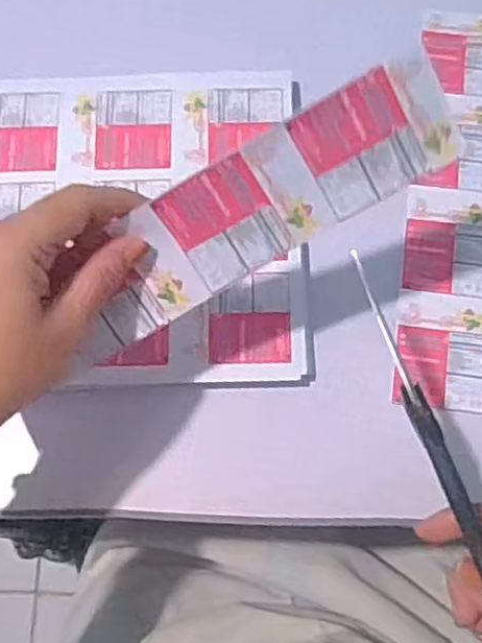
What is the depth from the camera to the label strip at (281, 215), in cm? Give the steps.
Edges: (97, 321), (450, 116)
Physical span across the line of sight ≈ 19.5 cm
Span in the image = √((450 - 97)² + (321 - 116)²) = 408 px
Focal length ≈ 730 px
Distance from the camera = focal length · physical span / span in the image = 730 · 19.5 / 408 = 34.9 cm
